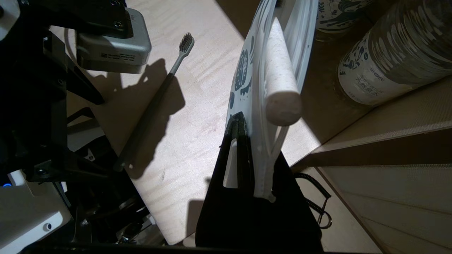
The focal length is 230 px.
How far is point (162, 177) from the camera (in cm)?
25.8
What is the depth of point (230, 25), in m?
0.290
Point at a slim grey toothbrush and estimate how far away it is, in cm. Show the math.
Location: (134, 142)
Endpoints: (119, 171), (190, 34)
Apparent size = √((190 - 119)² + (171 - 34)²) = 154 px
Real size ≈ 18.0 cm
Distance = focal length × real size / apparent size = 230 × 18.0 / 154 = 26.9 cm
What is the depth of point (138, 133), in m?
0.262
